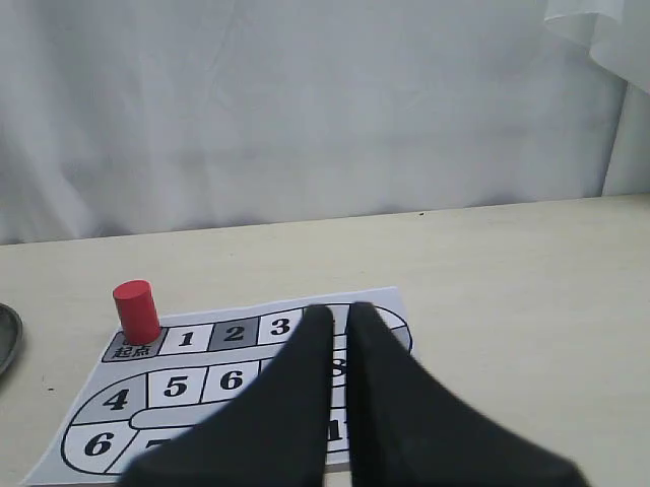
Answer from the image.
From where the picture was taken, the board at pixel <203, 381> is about 0.439 meters away.
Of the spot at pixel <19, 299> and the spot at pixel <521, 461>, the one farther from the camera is the spot at pixel <19, 299>.
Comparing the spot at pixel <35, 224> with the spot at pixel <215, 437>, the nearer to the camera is the spot at pixel <215, 437>.
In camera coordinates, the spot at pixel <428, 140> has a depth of 0.702 meters.
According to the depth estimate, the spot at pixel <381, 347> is 0.093 meters from the camera.
